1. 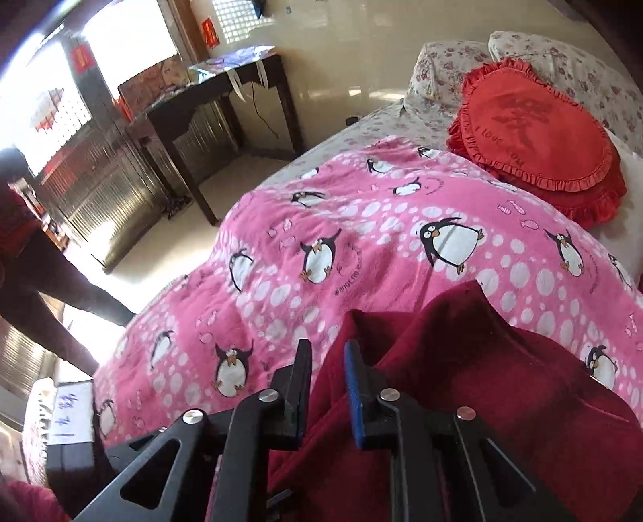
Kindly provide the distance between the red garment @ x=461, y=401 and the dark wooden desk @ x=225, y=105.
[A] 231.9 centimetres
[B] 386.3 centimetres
[A]
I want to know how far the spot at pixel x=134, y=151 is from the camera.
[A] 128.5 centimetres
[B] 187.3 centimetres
[A]
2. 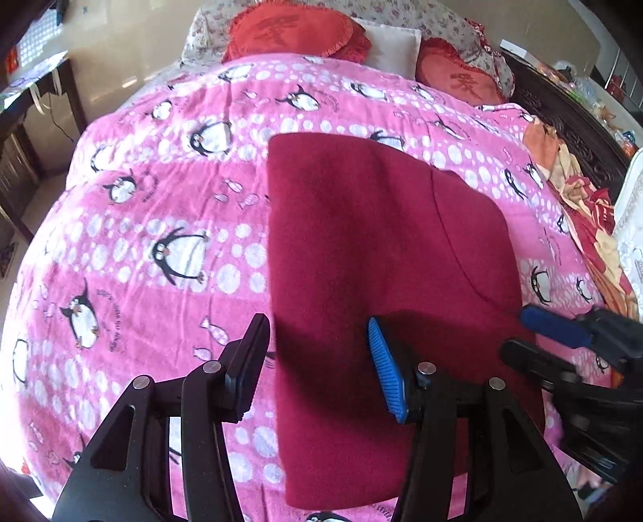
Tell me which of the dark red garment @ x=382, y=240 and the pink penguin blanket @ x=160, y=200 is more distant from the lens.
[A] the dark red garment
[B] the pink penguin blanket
[B]
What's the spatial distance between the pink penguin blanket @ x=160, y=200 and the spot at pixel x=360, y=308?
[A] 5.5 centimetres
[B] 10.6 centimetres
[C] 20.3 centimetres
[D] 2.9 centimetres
[C]
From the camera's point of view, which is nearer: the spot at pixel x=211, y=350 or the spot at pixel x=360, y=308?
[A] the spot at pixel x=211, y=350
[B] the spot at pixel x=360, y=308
[B]
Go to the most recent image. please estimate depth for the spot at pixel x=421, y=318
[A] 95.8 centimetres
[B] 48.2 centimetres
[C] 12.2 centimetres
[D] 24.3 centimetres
[C]
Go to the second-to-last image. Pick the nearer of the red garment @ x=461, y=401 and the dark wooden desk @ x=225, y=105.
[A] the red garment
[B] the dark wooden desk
[A]
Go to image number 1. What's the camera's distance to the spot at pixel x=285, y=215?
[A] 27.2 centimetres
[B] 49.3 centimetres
[A]
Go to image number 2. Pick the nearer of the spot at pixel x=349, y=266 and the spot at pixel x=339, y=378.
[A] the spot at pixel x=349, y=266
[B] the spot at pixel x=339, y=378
[B]
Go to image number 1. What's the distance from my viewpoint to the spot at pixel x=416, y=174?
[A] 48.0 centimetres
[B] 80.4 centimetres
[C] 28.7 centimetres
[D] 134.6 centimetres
[C]
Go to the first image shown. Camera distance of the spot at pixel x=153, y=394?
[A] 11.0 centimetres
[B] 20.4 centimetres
[B]
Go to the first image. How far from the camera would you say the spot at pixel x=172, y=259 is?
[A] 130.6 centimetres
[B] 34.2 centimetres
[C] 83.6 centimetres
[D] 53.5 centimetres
[A]
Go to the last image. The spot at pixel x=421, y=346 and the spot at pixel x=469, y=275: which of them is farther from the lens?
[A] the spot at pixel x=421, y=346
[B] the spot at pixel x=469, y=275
[B]
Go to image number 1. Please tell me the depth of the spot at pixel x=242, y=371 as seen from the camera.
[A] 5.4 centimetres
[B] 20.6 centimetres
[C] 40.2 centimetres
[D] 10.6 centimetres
[B]
